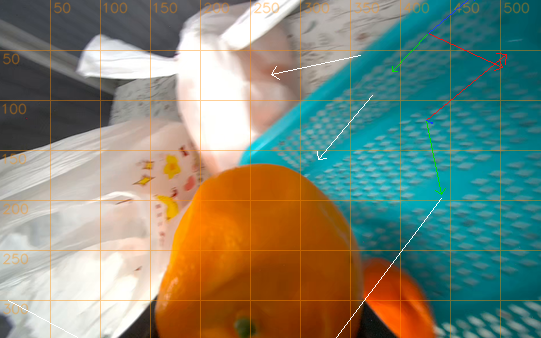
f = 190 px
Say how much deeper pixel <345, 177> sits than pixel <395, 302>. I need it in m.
0.085 meters
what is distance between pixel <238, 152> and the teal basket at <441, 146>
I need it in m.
0.235 meters
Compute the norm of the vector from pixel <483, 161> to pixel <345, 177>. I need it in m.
0.127 meters
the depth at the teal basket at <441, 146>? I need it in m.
0.218 meters
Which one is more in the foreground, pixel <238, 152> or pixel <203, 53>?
pixel <203, 53>
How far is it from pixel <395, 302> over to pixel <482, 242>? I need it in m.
0.100 meters
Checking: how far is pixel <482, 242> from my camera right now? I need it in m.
0.191 meters
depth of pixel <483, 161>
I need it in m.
0.200 meters
